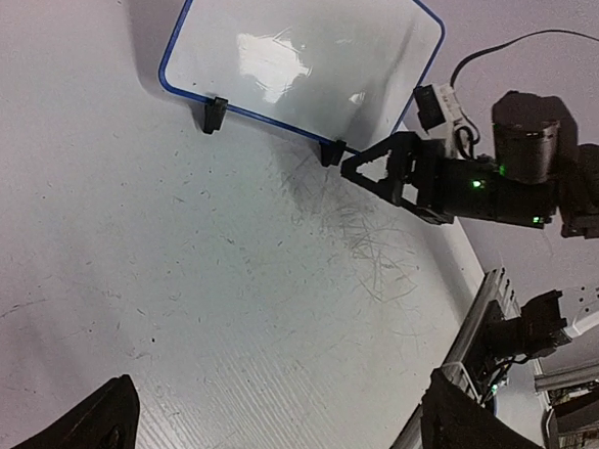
**Report the depth value at point <481, 168>. In mm, please.**
approx. 282 millimeters

**Could you work out the distance between point <412, 373> and point <111, 27> (mm)?**
approx. 534 millimeters

**What's the distance from my viewpoint to point <301, 354> (mm)?**
approx. 300 millimeters

**Where along the depth axis is point <111, 27>, counting from the camera (mm)?**
approx. 302 millimeters

**distance from camera to point <245, 81> (mm)?**
approx. 320 millimeters

**So how far away from us is point <412, 373> in this picture (mm)?**
approx. 386 millimeters

